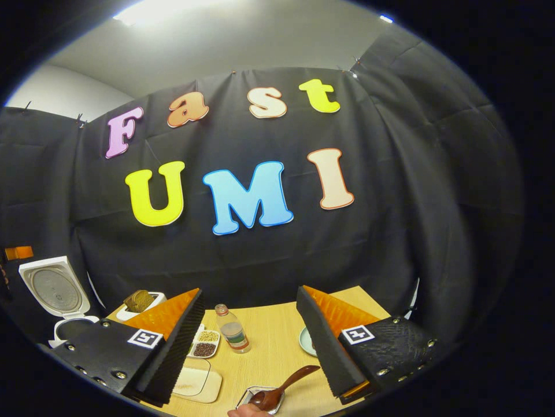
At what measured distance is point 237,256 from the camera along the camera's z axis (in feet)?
2.426

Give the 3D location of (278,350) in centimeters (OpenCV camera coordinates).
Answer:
(2.5, 45.7, 38.8)

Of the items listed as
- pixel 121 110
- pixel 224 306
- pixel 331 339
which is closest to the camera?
pixel 331 339

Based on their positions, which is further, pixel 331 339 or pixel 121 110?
pixel 121 110

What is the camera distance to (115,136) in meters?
0.643

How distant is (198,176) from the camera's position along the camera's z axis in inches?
29.41

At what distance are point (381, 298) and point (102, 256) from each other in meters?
1.492

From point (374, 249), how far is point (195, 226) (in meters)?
0.841

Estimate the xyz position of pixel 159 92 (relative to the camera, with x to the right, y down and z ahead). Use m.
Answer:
(-0.656, -0.798, 0.732)

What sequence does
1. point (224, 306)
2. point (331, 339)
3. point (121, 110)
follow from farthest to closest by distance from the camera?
point (121, 110)
point (224, 306)
point (331, 339)

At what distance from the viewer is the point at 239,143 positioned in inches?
30.78

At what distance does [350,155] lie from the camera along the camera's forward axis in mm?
832

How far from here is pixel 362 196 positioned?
817 millimetres

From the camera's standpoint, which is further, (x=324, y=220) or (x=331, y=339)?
(x=324, y=220)

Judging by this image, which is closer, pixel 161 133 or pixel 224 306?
pixel 224 306

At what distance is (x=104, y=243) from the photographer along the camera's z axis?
625 mm

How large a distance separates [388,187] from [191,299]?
94.3cm

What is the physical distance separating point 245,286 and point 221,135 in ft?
2.578

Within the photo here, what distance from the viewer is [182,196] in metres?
0.725

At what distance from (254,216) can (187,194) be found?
312mm

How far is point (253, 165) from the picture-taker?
0.779m

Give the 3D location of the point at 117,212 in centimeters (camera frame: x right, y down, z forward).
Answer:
(-77.2, 2.0, 65.6)

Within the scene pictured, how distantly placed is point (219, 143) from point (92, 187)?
29.57 inches
